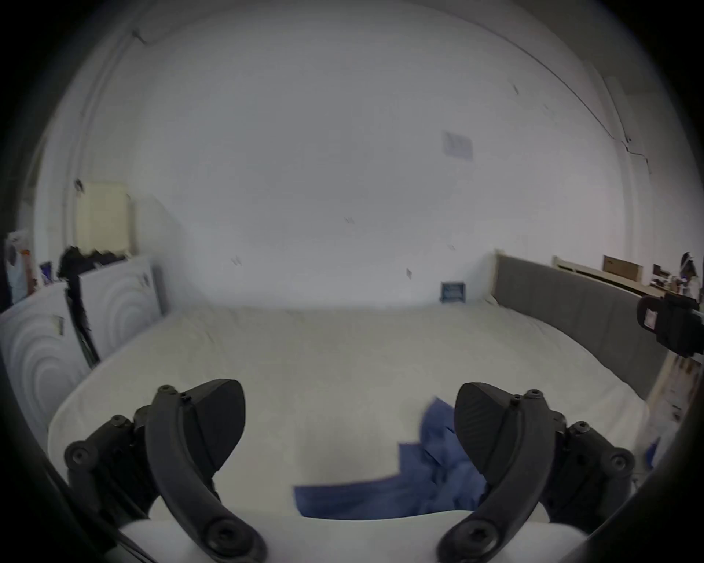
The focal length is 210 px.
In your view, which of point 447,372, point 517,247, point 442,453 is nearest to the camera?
point 442,453

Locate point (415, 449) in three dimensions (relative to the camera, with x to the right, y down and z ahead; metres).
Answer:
(0.129, 0.343, 0.327)

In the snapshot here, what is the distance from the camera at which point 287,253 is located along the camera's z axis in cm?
108.3

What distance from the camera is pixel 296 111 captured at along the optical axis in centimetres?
87.9

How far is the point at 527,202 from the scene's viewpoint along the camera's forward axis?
1126 mm

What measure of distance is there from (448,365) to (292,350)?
0.53m

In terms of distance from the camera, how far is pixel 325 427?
15.37 inches

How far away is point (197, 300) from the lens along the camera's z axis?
1096 mm

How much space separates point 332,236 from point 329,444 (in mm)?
940

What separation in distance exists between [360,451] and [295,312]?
2.614ft

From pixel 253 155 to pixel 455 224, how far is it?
123.3 centimetres

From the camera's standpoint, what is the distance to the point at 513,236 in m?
1.18

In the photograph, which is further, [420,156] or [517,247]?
[517,247]

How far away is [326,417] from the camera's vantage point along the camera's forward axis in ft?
1.38

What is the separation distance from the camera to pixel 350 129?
94.2 centimetres

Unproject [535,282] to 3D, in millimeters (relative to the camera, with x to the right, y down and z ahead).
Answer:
(927, -3, 795)

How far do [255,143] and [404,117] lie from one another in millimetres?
858

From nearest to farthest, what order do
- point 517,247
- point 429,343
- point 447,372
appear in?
point 447,372 < point 429,343 < point 517,247

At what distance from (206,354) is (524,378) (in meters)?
1.07

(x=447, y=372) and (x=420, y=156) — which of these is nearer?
(x=447, y=372)

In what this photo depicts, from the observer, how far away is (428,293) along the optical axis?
1.21 meters

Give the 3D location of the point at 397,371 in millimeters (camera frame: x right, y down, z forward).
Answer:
(137, 270, 586)
